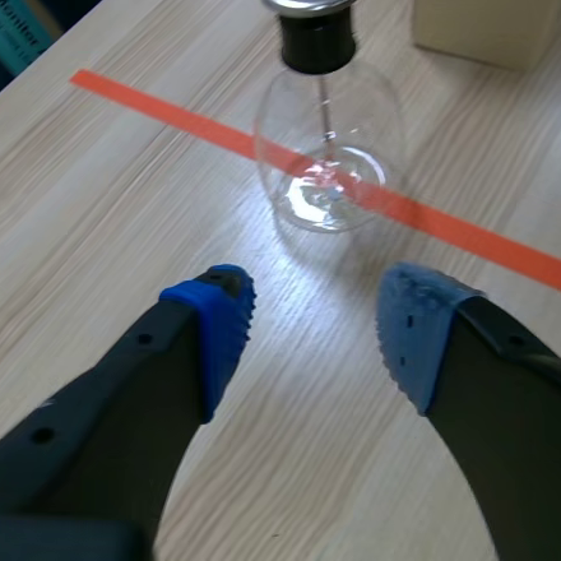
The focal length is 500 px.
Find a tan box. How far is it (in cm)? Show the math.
Pixel: (488, 3)
Edge pixels: (415, 9), (557, 9)
Span in the image = 557 - 415 = 142 px
True span ≈ 9.9 cm
Depth = focal length * true span / span in the image = 500 * 9.9 / 142 = 34.9 cm
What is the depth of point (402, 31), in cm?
42.4
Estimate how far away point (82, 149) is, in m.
0.428
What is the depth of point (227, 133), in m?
0.404
